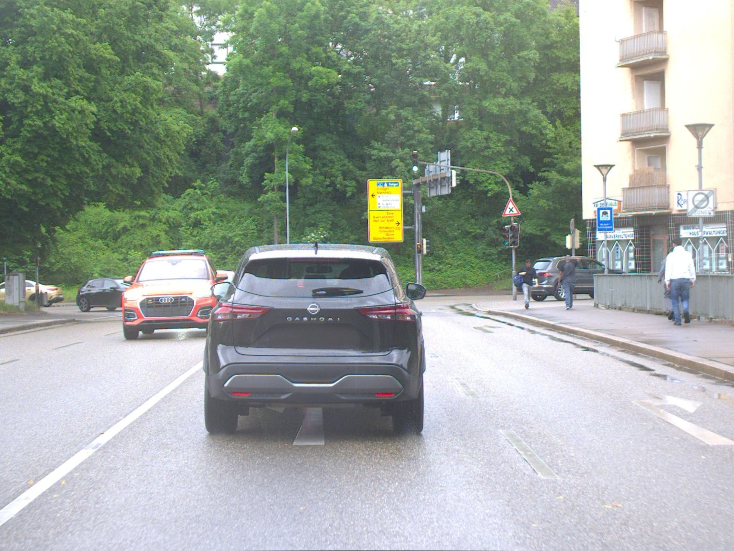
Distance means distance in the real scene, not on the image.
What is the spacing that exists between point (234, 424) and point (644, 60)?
5001cm

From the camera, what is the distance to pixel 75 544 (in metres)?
8.10

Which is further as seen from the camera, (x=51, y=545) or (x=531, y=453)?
(x=531, y=453)

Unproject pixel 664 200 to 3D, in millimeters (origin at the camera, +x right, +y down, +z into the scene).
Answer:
(11157, -2780, 58991)

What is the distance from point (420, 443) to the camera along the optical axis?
12518 millimetres

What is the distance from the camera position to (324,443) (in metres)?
12.4

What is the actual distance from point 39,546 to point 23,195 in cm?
5112

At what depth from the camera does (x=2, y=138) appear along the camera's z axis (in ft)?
173

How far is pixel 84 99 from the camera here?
52949 millimetres

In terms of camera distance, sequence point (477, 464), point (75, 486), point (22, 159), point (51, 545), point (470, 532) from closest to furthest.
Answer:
point (51, 545)
point (470, 532)
point (75, 486)
point (477, 464)
point (22, 159)

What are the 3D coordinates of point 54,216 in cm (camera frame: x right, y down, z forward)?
(-1145, -215, 5760)

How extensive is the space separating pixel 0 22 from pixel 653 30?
2476 cm

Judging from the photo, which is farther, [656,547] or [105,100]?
[105,100]

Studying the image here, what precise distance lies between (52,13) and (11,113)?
3.70 m

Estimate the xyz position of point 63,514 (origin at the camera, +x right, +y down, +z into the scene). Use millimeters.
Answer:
(-1752, 1369, 9054)

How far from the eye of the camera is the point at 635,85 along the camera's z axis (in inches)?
2438

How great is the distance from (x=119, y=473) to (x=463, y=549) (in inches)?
136

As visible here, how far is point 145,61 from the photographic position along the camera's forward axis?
5785 centimetres

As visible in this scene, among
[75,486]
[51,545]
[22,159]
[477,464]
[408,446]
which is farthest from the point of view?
[22,159]

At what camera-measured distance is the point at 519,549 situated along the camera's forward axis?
8.06 m

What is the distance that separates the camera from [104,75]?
54.8 meters

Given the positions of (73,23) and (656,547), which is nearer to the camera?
(656,547)

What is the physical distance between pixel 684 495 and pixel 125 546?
12.4 ft
